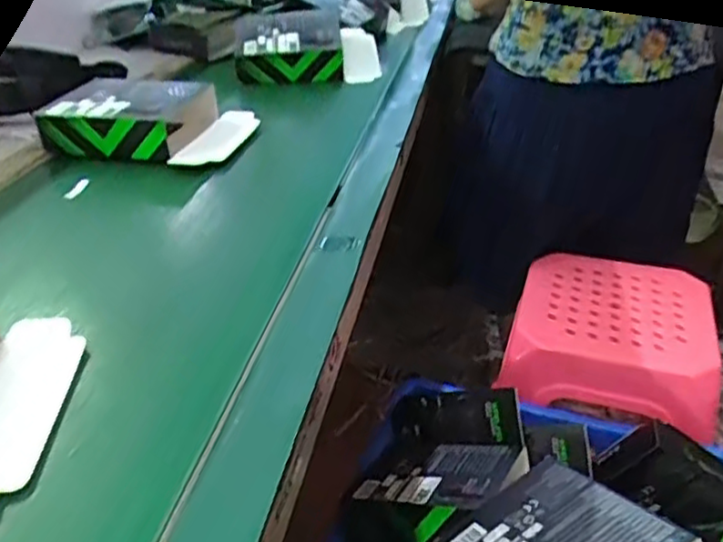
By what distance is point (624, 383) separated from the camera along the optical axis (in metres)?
0.970

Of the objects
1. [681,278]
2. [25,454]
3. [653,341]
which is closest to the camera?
[25,454]

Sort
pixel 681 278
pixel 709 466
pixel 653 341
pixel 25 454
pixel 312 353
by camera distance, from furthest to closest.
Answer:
pixel 681 278
pixel 653 341
pixel 709 466
pixel 312 353
pixel 25 454

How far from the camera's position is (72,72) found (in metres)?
1.128

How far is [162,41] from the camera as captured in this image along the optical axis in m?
1.410

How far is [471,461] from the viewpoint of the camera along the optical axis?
0.842 meters

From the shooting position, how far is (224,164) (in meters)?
0.868

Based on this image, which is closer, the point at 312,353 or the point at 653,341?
the point at 312,353

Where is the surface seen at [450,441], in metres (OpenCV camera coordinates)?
(0.119, 0.228, 0.898)

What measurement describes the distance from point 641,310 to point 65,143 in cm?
88.9

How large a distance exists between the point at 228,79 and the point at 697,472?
97.3 centimetres

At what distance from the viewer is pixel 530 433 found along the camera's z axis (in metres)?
0.868

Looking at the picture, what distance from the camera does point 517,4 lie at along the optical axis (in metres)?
1.054

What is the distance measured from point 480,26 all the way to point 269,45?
40.4 centimetres

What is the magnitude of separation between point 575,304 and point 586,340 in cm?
9.2

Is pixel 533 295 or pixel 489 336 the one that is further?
pixel 489 336

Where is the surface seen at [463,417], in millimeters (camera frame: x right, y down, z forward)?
(134, 193, 882)

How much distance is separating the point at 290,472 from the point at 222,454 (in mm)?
47

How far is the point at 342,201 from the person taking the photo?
29.27 inches

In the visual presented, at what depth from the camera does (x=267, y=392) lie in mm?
488

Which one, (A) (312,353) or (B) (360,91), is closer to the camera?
(A) (312,353)

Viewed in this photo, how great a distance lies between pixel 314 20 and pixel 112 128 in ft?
1.526

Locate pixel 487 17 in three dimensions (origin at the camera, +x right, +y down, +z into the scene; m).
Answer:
(0.228, -0.459, 1.214)
